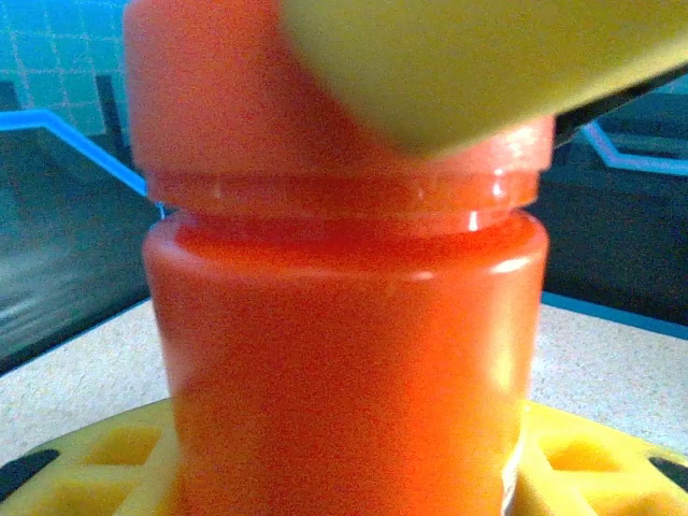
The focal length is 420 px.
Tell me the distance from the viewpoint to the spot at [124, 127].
In camera coordinates, the spot at [124, 127] has a depth of 53.8cm.
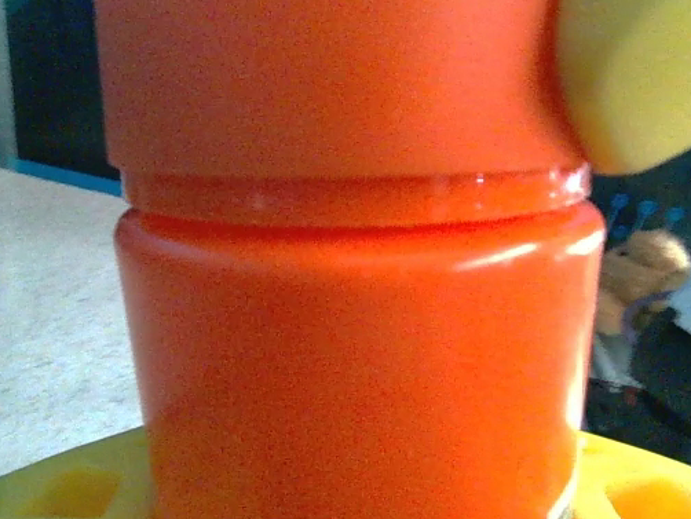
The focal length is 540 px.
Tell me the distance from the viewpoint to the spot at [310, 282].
In camera coordinates, the spot at [310, 282] has a depth of 4.3cm.
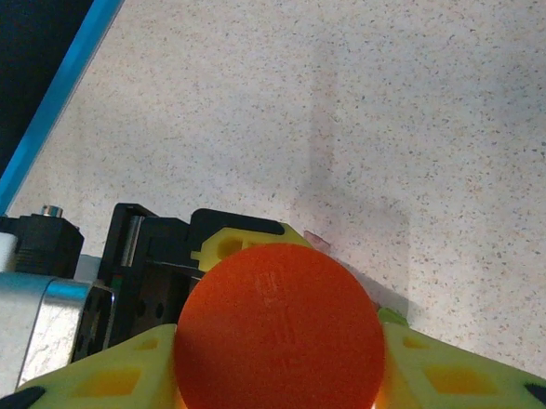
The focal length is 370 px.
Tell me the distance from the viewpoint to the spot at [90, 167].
In camera coordinates, the spot at [90, 167] has a depth of 52.4cm.
